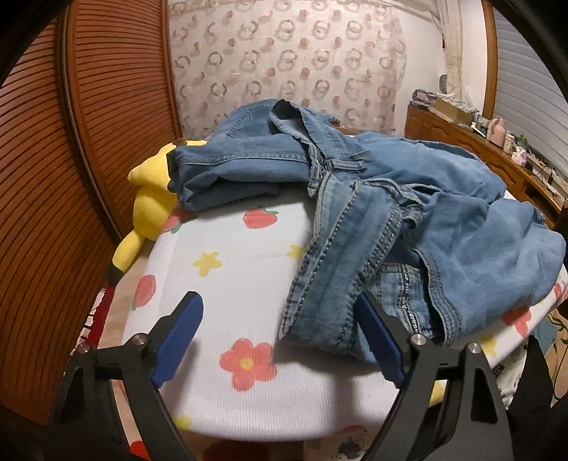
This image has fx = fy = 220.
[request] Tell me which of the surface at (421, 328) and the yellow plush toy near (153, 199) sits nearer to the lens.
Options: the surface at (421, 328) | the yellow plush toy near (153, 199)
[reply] the surface at (421, 328)
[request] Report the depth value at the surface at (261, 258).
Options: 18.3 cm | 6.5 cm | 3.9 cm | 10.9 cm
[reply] 18.3 cm
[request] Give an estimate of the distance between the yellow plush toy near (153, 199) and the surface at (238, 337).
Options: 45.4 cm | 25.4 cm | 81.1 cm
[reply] 45.4 cm
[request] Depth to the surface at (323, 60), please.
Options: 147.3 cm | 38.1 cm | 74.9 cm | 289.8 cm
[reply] 147.3 cm
